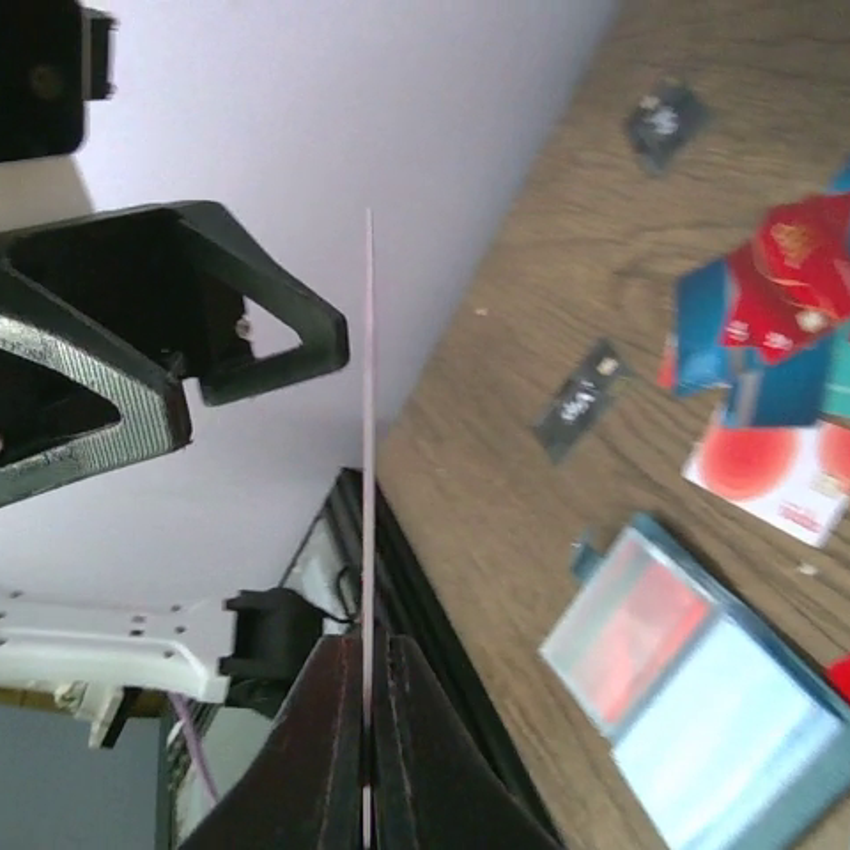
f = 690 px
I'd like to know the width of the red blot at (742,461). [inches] about 1.9 inches
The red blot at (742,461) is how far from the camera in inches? about 13.9 inches
